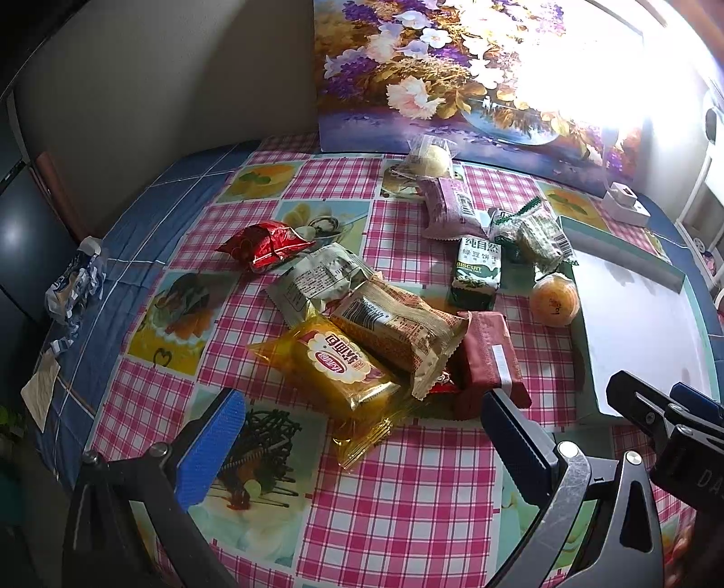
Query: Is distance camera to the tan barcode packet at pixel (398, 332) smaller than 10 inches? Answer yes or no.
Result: Yes
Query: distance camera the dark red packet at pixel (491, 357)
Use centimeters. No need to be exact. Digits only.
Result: 18
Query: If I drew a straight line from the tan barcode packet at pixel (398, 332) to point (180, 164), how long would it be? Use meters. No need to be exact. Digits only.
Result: 0.67
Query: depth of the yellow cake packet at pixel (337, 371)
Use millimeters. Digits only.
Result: 160
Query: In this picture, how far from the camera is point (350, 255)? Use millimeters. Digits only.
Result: 252
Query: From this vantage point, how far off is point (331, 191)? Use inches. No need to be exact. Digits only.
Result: 13
